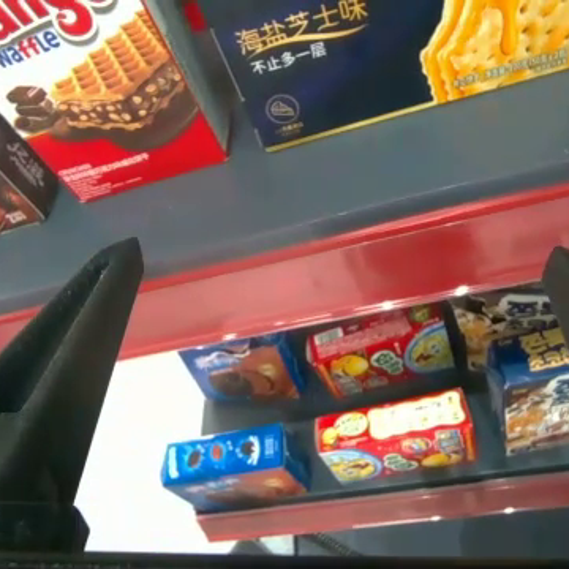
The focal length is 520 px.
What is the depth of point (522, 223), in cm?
20.8
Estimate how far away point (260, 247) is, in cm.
23.0
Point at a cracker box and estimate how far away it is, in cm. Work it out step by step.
Pixel: (408, 435)
Opposite edges: (320, 454), (471, 422)
Apparent size = √((471 − 320)² + (454 − 422)²) = 154 px
True size ≈ 14.4 cm
Depth = focal length × true size ÷ apparent size = 520 × 14.4 ÷ 154 = 48.6 cm
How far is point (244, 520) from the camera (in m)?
0.566
